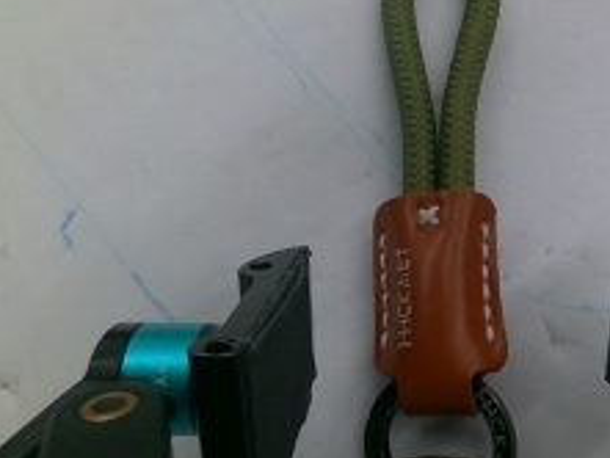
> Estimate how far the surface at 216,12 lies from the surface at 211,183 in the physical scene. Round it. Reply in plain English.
4 cm
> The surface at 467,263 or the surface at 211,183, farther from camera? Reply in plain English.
The surface at 211,183, it's more distant.
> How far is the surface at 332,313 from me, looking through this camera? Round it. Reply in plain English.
Roughly 12 cm from the viewpoint.
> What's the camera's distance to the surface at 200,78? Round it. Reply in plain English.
Estimated at 14 cm.
